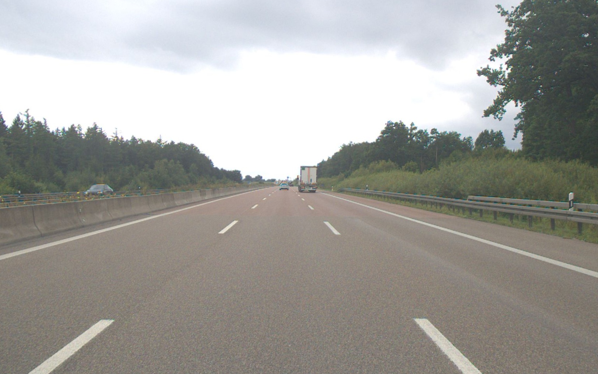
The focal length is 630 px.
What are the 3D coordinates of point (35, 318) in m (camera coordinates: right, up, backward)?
(-2.97, -1.41, -7.15)

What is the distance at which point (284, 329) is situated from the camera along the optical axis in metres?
6.61

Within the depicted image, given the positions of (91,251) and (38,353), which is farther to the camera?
(91,251)

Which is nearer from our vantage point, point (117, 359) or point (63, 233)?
point (117, 359)

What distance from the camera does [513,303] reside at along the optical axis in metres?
8.15

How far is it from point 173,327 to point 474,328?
324 centimetres

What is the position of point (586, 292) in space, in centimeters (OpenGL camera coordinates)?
(413, -145, -904)

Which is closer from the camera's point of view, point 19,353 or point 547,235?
point 19,353

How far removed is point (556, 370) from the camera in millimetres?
5248

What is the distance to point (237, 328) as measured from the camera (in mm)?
6676

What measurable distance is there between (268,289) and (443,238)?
9.66m

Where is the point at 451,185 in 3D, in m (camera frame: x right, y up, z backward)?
(11.28, 0.08, -46.53)

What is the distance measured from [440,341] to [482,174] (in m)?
34.6

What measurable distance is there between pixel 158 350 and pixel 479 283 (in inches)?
231

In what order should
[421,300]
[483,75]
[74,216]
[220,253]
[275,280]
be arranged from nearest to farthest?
[421,300] < [275,280] < [220,253] < [74,216] < [483,75]

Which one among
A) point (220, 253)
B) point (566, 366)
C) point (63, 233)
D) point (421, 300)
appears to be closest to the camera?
point (566, 366)

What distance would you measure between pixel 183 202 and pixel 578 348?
35.7m

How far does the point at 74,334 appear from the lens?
633cm

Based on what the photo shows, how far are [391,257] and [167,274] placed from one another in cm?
489

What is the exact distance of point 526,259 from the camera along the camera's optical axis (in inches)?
509

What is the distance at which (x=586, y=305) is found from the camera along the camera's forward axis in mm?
8088

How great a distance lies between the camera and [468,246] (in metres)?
15.2

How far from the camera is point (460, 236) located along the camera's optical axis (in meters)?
18.5
